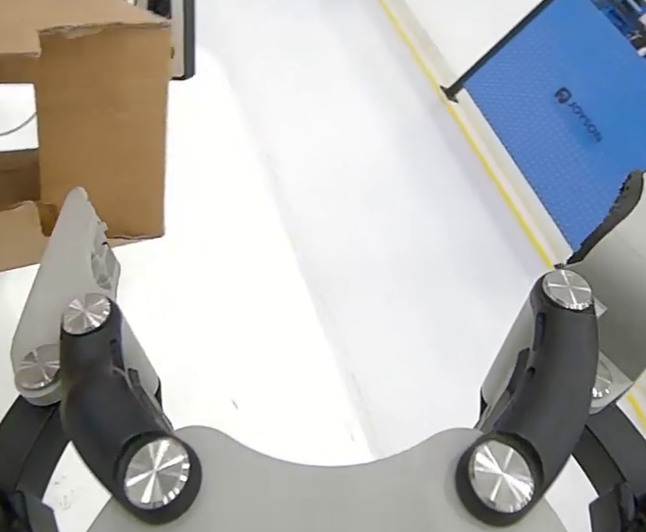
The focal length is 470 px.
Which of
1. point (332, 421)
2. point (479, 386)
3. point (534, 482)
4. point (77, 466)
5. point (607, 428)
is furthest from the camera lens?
point (479, 386)

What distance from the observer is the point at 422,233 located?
2039 millimetres

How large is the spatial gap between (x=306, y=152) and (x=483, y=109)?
57.71 inches

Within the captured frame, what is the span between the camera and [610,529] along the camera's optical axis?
0.08 metres

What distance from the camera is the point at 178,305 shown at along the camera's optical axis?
54.4 centimetres

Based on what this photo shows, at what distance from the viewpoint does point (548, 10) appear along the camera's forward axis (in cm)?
237.2

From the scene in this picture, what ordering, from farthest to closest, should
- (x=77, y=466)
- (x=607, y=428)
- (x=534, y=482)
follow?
(x=77, y=466) → (x=607, y=428) → (x=534, y=482)

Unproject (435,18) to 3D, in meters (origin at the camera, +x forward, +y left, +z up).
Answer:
(2.816, -0.690, 1.575)

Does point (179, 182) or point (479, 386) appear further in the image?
point (479, 386)

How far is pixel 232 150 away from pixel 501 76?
2.46 m

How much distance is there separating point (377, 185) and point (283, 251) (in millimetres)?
1409

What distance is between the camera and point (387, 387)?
5.148ft

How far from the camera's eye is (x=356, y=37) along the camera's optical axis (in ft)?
8.43

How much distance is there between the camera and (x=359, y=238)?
1.79 metres

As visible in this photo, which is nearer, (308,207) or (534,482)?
(534,482)

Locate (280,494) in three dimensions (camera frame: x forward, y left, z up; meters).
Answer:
(0.068, 0.006, -0.028)

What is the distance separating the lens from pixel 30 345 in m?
0.10

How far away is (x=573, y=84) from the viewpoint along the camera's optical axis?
2.39 m

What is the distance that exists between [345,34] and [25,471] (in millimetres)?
2756

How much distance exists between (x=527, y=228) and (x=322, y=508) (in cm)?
280.3

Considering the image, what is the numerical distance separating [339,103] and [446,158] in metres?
0.71

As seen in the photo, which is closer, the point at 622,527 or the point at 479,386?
the point at 622,527

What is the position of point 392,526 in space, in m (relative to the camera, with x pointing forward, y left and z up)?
(0.064, -0.008, -0.031)
